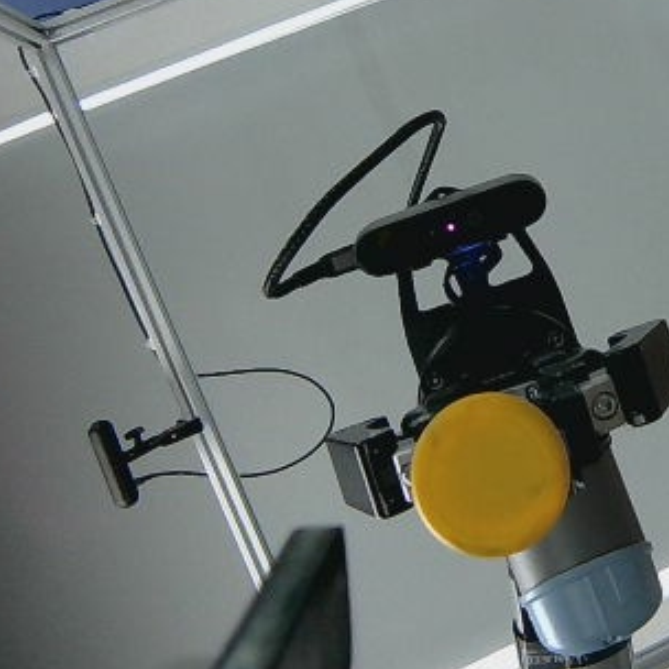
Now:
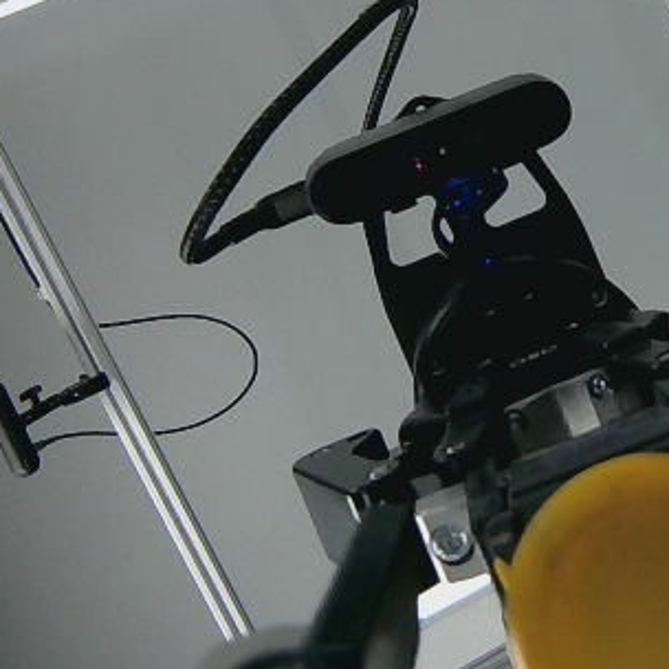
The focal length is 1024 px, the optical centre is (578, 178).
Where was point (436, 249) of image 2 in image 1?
[447, 300]
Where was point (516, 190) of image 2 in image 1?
[509, 259]
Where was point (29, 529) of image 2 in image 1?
[122, 568]
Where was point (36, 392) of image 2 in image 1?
[139, 433]
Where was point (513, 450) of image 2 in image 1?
hidden
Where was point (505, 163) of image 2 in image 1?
[497, 237]
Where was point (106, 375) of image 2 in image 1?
[200, 420]
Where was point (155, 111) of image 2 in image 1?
[257, 182]
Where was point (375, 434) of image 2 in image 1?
[383, 419]
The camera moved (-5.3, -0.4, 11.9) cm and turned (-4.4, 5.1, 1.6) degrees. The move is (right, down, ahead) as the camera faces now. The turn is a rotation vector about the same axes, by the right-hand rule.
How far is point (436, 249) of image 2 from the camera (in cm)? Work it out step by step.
Match in image 1: (447, 300)
Lens distortion: small
Without the rotation = (447, 300) rotated by (4.4, -5.1, -1.6) degrees = (357, 227)
Disparity in x = 357 - 436 = -79 px
Pixels from centre = 357 - 578 = -221 px
Depth = (focal length * move right - pixels from centre * move ahead) / disparity = (1024 * (-5.3) - (-221) * 11.9) / (-79) = (-5427.2 - (-2629.9)) / (-79) = -2797.3 / (-79) = 35.4 cm
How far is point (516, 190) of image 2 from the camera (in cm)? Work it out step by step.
Match in image 1: (509, 259)
Lens distortion: small
Without the rotation = (509, 259) rotated by (4.4, -5.1, -1.6) degrees = (418, 184)
Disparity in x = 418 - 516 = -98 px
Pixels from centre = 418 - 578 = -160 px
Depth = (focal length * move right - pixels from centre * move ahead) / disparity = (1024 * (-5.3) - (-160) * 11.9) / (-98) = (-5427.2 - (-1904)) / (-98) = -3523.2 / (-98) = 36.0 cm
